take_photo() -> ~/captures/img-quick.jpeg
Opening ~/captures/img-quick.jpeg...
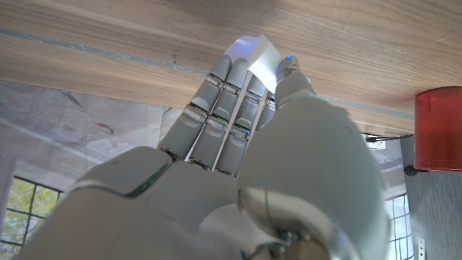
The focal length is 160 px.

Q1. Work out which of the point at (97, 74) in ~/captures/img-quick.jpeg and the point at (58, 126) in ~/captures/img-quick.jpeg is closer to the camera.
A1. point at (97, 74) in ~/captures/img-quick.jpeg

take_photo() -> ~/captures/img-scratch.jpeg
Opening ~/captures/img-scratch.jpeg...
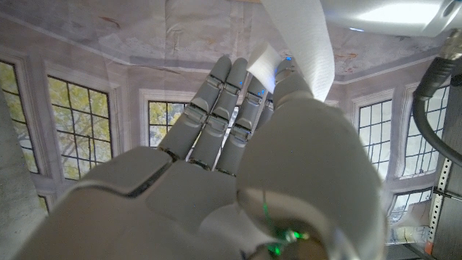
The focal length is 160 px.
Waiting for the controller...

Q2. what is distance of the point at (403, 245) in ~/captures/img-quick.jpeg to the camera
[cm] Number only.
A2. 65.8

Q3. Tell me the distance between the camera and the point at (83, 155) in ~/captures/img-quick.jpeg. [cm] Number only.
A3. 45.8

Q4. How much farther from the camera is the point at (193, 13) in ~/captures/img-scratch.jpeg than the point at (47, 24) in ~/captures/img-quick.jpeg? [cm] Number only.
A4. 27.6

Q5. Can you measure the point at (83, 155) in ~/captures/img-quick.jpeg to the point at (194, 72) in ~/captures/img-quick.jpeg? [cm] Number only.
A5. 41.2

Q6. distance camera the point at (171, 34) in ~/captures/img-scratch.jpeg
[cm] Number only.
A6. 49.8

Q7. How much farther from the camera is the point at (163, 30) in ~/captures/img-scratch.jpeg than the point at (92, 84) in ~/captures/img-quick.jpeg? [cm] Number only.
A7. 8.3

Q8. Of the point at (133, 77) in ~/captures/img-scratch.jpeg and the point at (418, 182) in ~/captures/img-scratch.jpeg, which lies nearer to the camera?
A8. point at (133, 77) in ~/captures/img-scratch.jpeg

